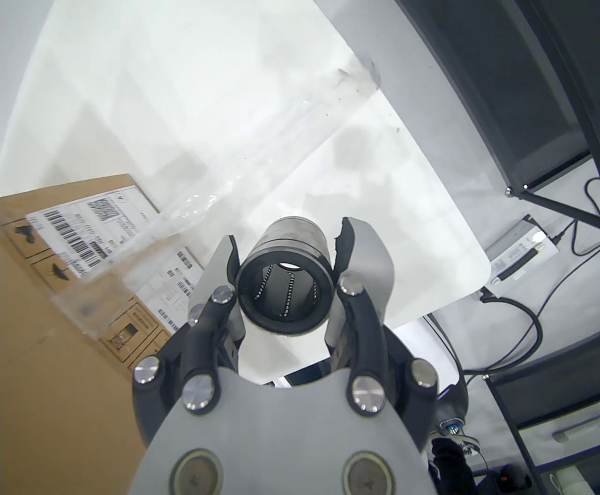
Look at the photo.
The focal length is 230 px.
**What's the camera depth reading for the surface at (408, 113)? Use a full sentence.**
Along the camera's viewing axis, the surface at (408, 113) is 71.7 cm out.

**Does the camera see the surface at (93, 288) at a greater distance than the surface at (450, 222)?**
no

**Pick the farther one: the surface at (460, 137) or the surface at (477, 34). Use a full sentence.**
When the surface at (460, 137) and the surface at (477, 34) are compared by camera distance, the farther is the surface at (460, 137).

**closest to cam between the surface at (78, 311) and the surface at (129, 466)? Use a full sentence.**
Checking the surface at (78, 311) against the surface at (129, 466), the one with less depth is the surface at (129, 466).

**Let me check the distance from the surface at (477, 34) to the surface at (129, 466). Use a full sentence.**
The actual distance between the surface at (477, 34) and the surface at (129, 466) is close to 104.1 cm.

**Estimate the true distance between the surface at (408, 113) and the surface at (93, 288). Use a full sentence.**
The Euclidean distance from the surface at (408, 113) to the surface at (93, 288) measures 90.4 cm.

